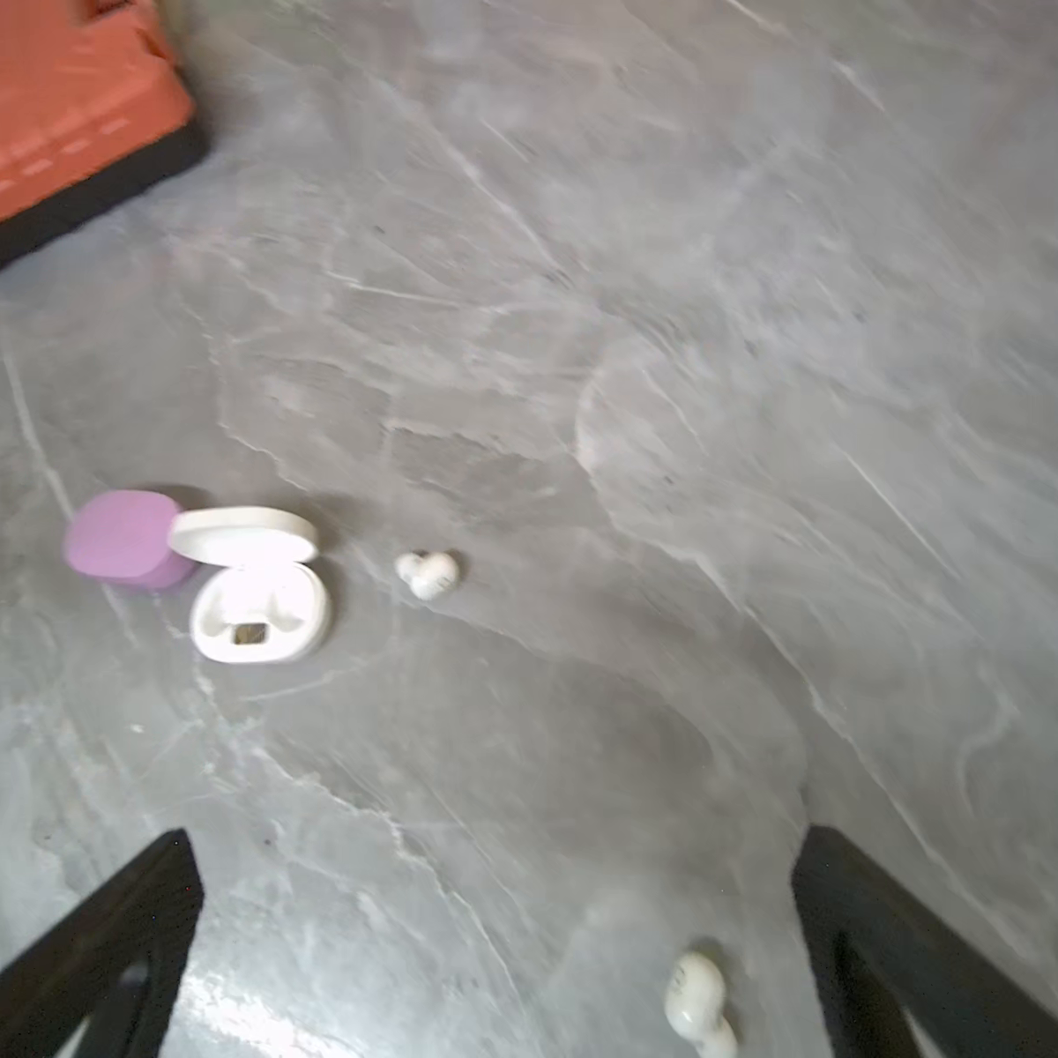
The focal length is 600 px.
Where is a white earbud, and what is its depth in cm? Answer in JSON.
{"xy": [698, 1023], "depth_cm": 18.0}
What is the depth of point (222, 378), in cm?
33.2
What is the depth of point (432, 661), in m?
0.249
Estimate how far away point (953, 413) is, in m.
0.251
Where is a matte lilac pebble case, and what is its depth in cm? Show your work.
Position in the image: (116, 548)
Edges: (125, 585), (139, 490)
Size in pixels = √((139 - 125)² + (585 - 490)²) = 96 px
True size ≈ 4.3 cm
Distance from the camera = focal length × true size / size in pixels = 600 × 4.3 / 96 = 26.9 cm
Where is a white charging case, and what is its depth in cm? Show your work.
Position in the image: (264, 604)
Edges: (237, 507), (266, 662)
Size in pixels = √((266 - 237)² + (662 - 507)²) = 158 px
True size ≈ 6.0 cm
Distance from the camera = focal length × true size / size in pixels = 600 × 6.0 / 158 = 22.8 cm
